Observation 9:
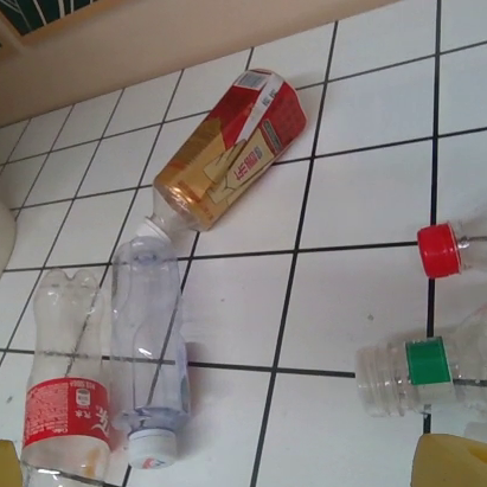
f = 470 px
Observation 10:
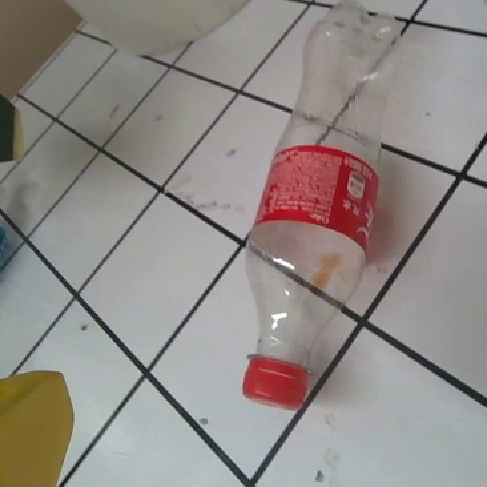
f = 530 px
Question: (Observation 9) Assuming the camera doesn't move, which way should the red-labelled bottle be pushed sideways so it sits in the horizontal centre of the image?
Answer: right

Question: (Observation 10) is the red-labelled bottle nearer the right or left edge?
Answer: right

